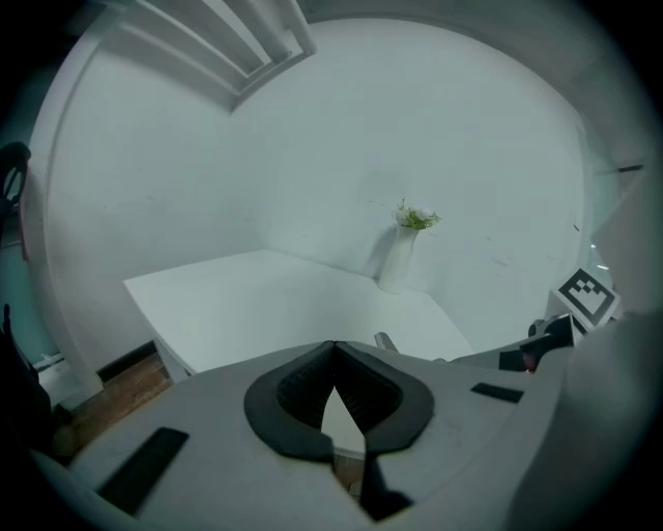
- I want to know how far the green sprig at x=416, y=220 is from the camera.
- 43.8 cm
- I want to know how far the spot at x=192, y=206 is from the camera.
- 71.7 cm
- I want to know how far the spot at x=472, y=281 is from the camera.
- 54.5 cm
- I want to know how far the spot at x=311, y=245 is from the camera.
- 70.4 cm
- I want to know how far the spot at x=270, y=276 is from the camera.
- 46.2 cm
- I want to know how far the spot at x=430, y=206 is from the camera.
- 54.9 cm
